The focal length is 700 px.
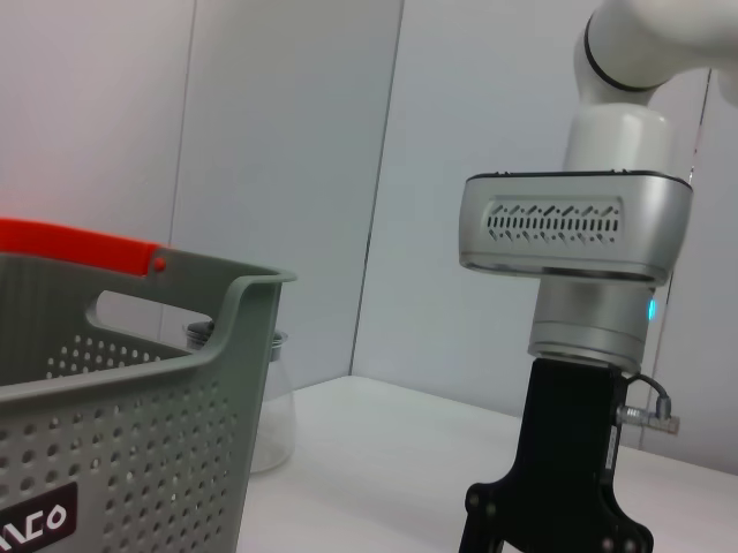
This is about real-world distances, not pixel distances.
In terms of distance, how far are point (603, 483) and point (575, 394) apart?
0.149 feet

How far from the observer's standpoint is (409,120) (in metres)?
0.993

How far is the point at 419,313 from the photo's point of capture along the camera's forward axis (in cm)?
98.5

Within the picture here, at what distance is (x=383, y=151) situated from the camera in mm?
1009

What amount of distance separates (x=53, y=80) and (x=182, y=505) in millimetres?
354

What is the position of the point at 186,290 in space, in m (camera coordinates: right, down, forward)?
(-0.113, 0.006, 0.451)

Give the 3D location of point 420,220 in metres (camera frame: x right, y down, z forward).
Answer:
(0.082, -0.086, 0.985)

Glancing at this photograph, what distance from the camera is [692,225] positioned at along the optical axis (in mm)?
846

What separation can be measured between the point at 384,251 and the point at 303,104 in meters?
0.268

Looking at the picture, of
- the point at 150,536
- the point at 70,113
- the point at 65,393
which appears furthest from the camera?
the point at 70,113

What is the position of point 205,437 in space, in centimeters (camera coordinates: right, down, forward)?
(-7.6, 7.6, 34.4)

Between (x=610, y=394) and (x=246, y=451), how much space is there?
19.3cm

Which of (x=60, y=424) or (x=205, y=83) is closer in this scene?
(x=60, y=424)

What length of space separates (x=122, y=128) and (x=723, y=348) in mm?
699

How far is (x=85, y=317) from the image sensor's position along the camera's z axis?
48.8cm

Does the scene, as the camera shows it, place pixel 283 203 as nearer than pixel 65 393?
No

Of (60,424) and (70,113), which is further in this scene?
(70,113)

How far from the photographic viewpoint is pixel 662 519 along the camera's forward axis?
63.8cm

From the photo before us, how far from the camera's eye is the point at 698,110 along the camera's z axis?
84.5cm

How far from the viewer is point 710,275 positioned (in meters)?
0.837

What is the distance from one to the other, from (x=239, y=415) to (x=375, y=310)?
0.650 meters

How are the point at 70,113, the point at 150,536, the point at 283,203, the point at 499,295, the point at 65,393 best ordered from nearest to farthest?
1. the point at 65,393
2. the point at 150,536
3. the point at 70,113
4. the point at 283,203
5. the point at 499,295

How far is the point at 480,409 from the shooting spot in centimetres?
92.7
